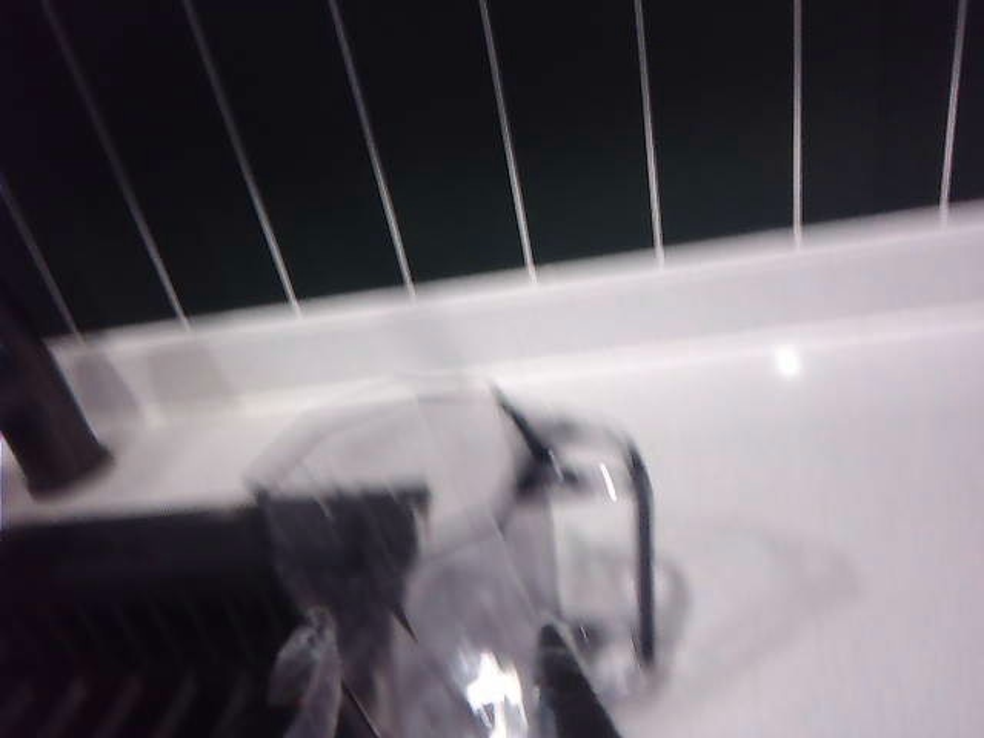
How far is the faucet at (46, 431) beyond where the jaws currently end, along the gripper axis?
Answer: Around 10.1 in to go.
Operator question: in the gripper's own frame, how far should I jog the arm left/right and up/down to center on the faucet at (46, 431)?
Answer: In the tool frame, pointing the fingers straight at the faucet at (46, 431) calls for a shift of 10.1 in left and 6.3 in down.
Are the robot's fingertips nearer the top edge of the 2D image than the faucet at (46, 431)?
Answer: No.
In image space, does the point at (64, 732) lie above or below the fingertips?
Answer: The point at (64, 732) appears below the fingertips in the frame.
